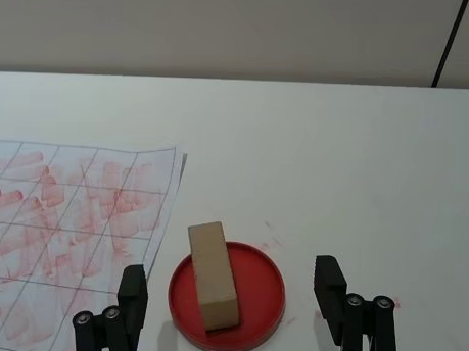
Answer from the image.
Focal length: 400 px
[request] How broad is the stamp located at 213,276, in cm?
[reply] 2 centimeters
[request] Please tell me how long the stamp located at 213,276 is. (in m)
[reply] 0.06 meters
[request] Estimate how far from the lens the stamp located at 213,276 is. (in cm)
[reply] 20 centimeters
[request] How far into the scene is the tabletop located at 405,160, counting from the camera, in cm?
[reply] 29 centimeters
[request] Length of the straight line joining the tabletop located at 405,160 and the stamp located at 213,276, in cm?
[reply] 18 centimeters
